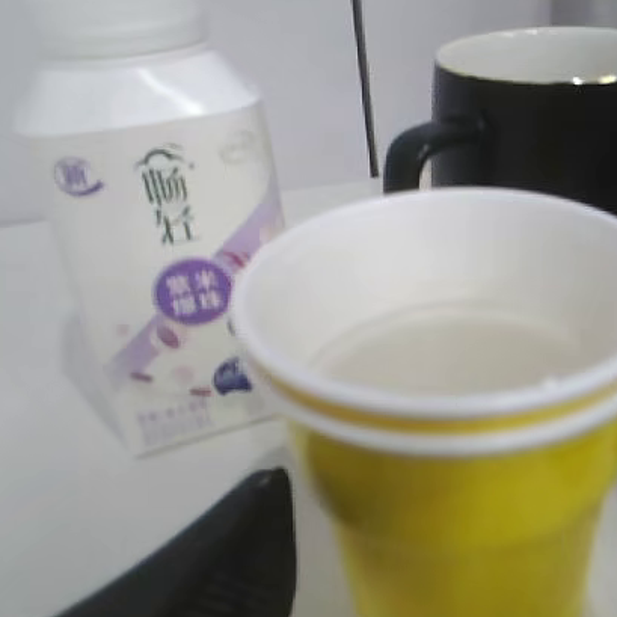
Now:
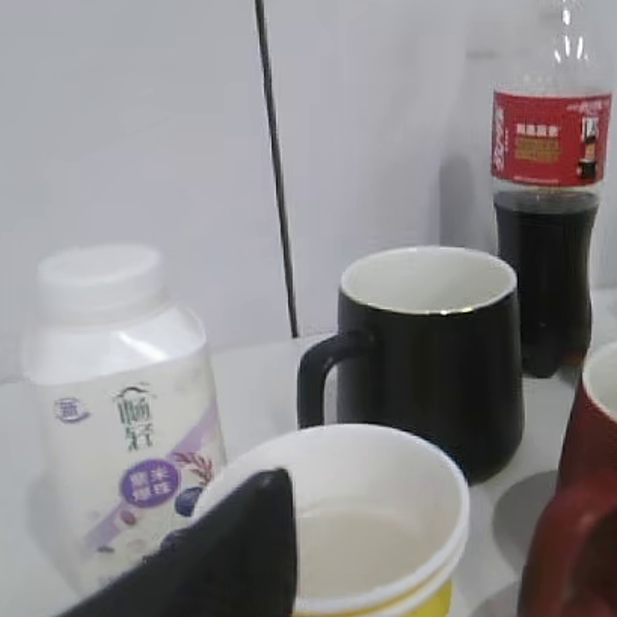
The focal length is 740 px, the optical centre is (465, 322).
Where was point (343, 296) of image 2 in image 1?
[440, 71]
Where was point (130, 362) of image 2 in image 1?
[155, 114]
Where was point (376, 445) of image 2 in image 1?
[505, 216]
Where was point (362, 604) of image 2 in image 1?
[514, 409]
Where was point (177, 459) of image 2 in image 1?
[228, 261]
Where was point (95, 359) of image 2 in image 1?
[107, 106]
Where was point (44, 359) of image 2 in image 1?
[39, 106]
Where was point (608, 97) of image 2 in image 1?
out of view
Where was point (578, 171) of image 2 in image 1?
out of view
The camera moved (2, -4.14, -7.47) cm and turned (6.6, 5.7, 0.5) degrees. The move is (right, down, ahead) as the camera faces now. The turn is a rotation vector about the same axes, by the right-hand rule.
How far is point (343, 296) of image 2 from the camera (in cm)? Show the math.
In image 1: (440, 71)
Lens distortion: small
Corrected for the turn = (440, 71) rotated by (-6.6, -5.7, -0.5) degrees = (366, 162)
Shift in y = 162 − 296 = -134 px
Pixels from centre = 162 − 322 = -160 px
Depth = (focal length × move down − pixels from centre × move ahead) ÷ shift = (740 × (-4.14) − (-160) × (-7.47)) ÷ (-134) = (-3063.6 − 1195.2) ÷ (-134) = -4258.8 ÷ (-134) = 31.8 cm
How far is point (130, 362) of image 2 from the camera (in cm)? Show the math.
In image 1: (155, 114)
Lens distortion: small
Corrected for the turn = (155, 114) rotated by (-6.6, -5.7, -0.5) degrees = (72, 199)
Shift in y = 199 − 362 = -163 px
Pixels from centre = 199 − 322 = -123 px
Depth = (focal length × move down − pixels from centre × move ahead) ÷ shift = (740 × (-4.14) − (-123) × (-7.47)) ÷ (-163) = (-3063.6 − 918.81) ÷ (-163) = -3982.41 ÷ (-163) = 24.4 cm
